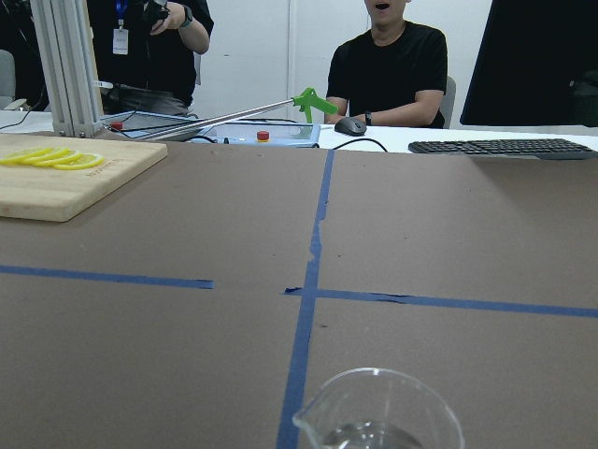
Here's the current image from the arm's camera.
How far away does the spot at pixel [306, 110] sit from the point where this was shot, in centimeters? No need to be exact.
123 cm
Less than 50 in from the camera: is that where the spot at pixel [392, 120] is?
no
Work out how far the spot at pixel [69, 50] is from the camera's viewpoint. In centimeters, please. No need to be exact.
62 cm
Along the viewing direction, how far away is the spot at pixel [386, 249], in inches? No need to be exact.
15 in
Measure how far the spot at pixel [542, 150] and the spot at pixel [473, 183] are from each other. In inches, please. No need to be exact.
24 in
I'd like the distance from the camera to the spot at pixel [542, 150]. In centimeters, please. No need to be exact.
103 cm
